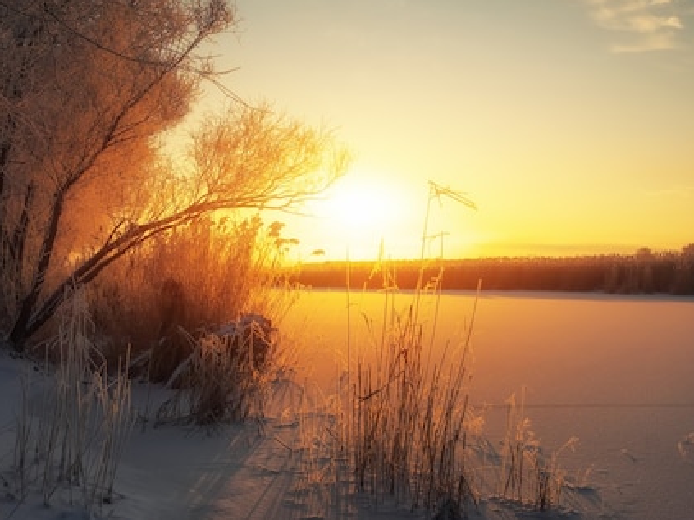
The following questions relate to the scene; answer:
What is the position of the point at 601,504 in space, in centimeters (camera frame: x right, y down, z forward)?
(114, 109, 290)

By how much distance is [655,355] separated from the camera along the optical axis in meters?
6.57

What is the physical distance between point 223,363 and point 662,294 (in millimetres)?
13784

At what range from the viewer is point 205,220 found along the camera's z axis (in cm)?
692

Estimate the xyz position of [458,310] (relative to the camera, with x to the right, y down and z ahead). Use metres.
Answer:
(1.94, 0.89, 11.49)

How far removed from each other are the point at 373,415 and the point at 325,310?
9774 millimetres

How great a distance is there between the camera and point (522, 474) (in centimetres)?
326

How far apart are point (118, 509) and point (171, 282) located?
382cm

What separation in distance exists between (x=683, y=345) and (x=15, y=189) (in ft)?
24.1

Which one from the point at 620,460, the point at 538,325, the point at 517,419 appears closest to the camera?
the point at 620,460

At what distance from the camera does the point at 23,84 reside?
5.12m

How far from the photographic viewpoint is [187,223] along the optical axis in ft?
22.7

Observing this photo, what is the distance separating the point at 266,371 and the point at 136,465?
201 cm

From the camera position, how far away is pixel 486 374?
597cm

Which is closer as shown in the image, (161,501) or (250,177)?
(161,501)

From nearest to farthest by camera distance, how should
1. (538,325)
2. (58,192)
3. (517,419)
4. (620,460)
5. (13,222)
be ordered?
(620,460)
(517,419)
(58,192)
(13,222)
(538,325)

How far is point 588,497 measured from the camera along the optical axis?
2.99 metres

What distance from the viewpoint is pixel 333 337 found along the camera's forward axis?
8.65 meters

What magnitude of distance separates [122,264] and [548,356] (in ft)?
15.5

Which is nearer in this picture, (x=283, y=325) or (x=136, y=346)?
(x=136, y=346)

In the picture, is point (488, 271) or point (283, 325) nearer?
point (283, 325)

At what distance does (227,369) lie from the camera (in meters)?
4.57

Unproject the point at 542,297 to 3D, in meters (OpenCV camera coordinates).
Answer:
(4.52, 0.88, 15.23)
